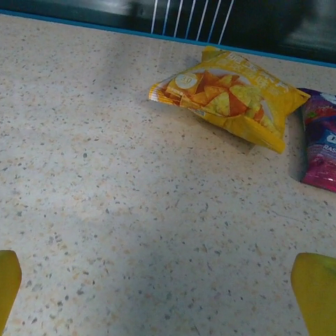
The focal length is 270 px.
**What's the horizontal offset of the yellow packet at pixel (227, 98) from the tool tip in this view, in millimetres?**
From here, 65 mm to the right.

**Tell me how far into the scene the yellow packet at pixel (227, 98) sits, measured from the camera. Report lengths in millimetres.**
I'd say 246 mm.

